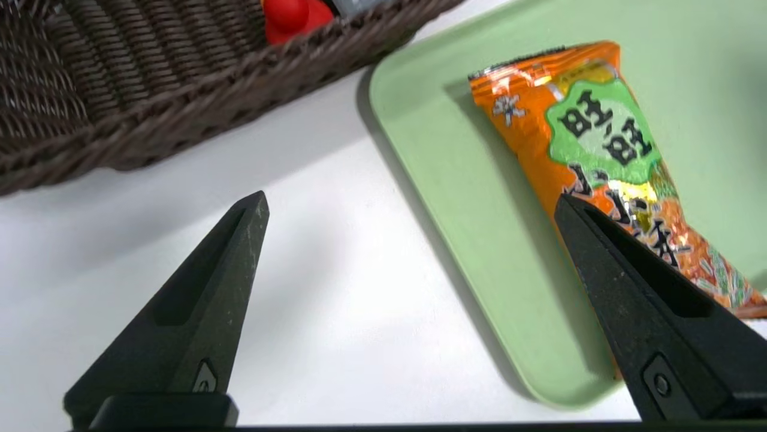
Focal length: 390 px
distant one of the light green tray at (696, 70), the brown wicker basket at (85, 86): the light green tray
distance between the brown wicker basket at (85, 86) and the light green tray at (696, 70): 451 mm
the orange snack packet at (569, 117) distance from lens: 240 mm
